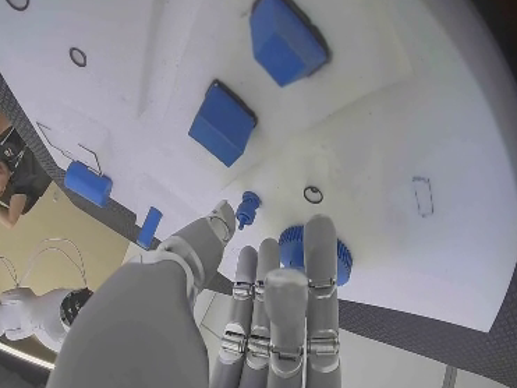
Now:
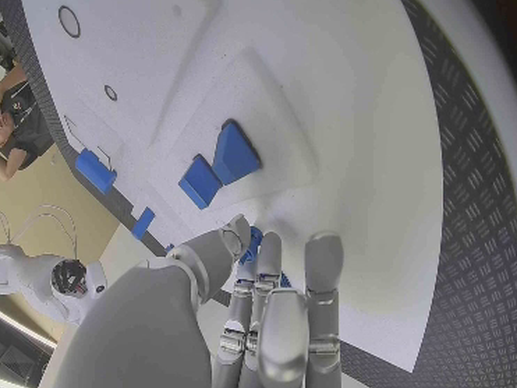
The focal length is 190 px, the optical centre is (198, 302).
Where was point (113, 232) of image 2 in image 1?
[124, 254]
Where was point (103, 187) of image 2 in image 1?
[99, 199]
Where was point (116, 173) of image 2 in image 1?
[110, 180]
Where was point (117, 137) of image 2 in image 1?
[100, 126]
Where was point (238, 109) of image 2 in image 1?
out of view
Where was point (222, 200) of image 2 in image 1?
[255, 152]
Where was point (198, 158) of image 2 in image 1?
[214, 87]
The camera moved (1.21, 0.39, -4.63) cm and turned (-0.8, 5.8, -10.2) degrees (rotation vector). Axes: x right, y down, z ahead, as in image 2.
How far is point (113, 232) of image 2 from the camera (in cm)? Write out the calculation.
In image 1: (124, 254)
Lens distortion: too large to triangulate
Depth: about 190.2 cm
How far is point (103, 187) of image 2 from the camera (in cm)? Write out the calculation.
In image 1: (99, 199)
Lens distortion: too large to triangulate
Depth: about 23.9 cm
